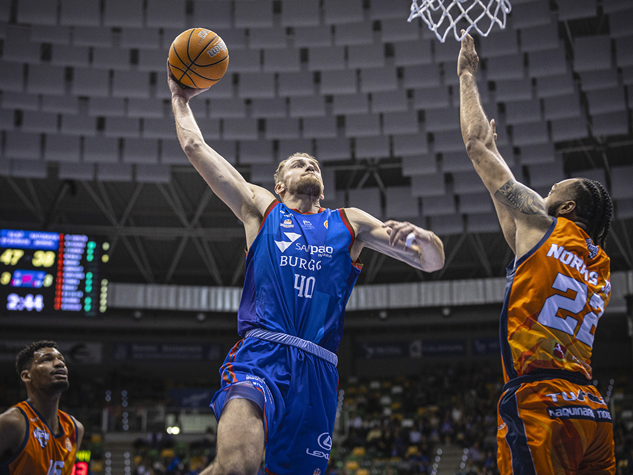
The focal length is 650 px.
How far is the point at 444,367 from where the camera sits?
23999mm

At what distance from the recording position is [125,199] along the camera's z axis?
20594mm

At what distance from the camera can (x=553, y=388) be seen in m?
2.96

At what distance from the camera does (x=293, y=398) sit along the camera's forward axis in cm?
321

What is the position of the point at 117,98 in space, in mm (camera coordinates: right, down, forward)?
(-4337, -3014, 14175)

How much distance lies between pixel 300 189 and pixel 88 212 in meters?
18.8

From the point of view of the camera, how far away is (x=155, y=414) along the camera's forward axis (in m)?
18.0

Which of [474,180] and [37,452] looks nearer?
[37,452]

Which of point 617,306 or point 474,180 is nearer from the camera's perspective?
point 474,180

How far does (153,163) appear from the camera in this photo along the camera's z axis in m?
15.8

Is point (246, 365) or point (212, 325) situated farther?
point (212, 325)

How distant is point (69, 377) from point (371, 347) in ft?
36.1

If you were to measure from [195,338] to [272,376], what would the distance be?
2248cm

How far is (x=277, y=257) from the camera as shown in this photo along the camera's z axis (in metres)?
3.51

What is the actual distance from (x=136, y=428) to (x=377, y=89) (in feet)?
35.6

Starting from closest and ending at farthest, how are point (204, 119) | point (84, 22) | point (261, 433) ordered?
point (261, 433) → point (84, 22) → point (204, 119)

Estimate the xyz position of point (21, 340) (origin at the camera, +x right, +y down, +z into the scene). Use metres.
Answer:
(-10.40, 3.63, 22.92)

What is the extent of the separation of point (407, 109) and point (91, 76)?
6779mm

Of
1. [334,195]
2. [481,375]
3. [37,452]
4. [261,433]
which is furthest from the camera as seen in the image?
[481,375]

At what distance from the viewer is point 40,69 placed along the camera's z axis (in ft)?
43.8

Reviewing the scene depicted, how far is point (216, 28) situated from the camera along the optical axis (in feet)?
41.8

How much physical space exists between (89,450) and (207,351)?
8.89 m

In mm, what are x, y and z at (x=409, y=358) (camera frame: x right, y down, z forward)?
(3515, 4581, 24778)
